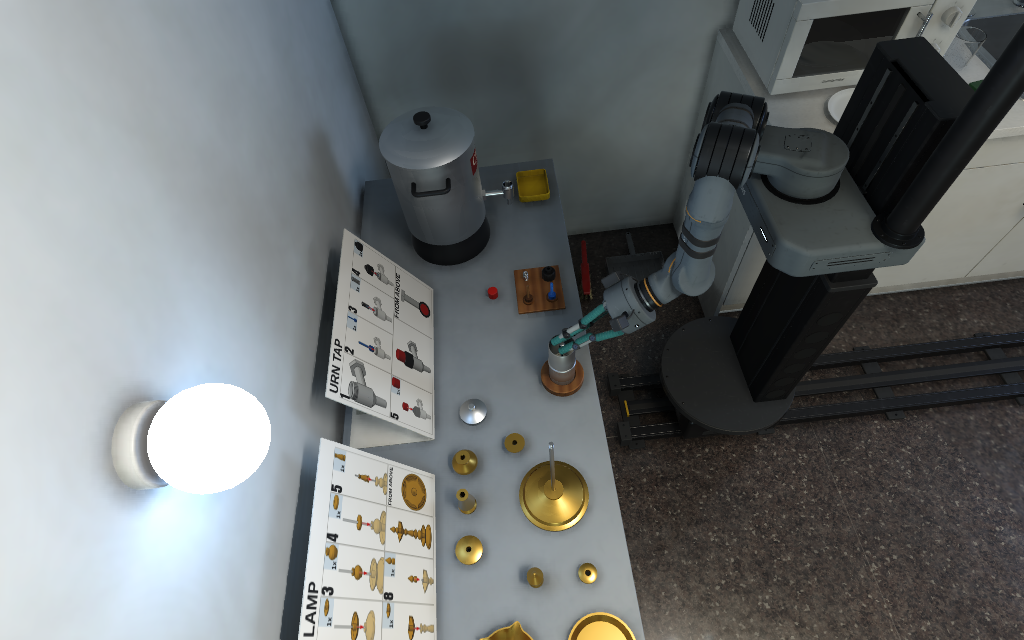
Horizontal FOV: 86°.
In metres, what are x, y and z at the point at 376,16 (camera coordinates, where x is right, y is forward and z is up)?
(-0.411, 1.672, 0.921)

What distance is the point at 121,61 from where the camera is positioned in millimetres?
676

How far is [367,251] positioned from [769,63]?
48.60 inches

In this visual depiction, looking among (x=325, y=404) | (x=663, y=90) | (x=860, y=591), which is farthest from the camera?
(x=663, y=90)

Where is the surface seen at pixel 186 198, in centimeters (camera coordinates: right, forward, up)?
(-46.0, 77.9, 17.2)

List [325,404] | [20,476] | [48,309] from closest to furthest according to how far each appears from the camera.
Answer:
1. [20,476]
2. [48,309]
3. [325,404]

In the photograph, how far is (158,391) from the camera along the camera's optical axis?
67.3 cm

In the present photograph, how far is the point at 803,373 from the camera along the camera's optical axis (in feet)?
5.344

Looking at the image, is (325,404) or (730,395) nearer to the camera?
(325,404)

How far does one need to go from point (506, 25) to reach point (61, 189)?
4.847ft

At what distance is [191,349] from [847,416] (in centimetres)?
206.7

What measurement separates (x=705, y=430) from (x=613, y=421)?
13.14 inches

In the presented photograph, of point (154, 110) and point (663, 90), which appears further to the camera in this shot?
point (663, 90)

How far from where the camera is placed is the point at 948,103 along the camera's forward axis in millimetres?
919

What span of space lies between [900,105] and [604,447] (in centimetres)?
85.0

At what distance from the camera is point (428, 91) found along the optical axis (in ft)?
6.212

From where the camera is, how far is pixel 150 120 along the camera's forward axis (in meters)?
0.719

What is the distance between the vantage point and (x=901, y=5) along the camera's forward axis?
4.544 ft

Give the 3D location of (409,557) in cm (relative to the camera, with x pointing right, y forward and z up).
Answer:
(-19.2, 103.2, -44.5)

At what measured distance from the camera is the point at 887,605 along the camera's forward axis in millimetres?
1656

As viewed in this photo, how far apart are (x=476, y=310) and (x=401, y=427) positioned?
354mm

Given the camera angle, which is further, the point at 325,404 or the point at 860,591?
the point at 860,591

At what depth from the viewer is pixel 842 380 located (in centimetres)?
203.5
